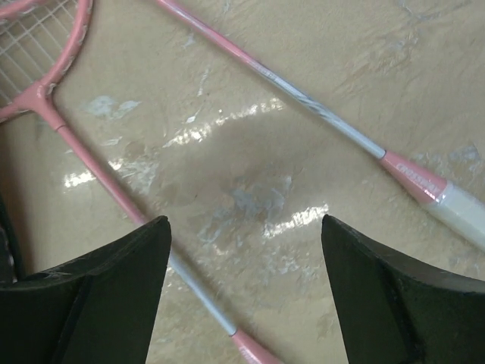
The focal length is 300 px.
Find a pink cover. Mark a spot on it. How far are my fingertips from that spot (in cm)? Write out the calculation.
Where the fingertips would meet: pixel (245, 222), depth ≈ 14.9 cm
Pink cover: pixel (423, 185), depth ≈ 19.6 cm
Ahead = object depth − fingertip depth = 19.6 − 14.9 = 4.7 cm
Right of the fingertips ≈ 11.7 cm
Down from the fingertips ≈ -1.9 cm
Straight-line distance = √(ahead² + right² + down²) = √(4.7² + 11.7² + (-1.9)²) = 12.8 cm
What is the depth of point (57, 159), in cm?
20.1
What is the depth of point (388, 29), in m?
0.200
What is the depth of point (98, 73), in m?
0.194
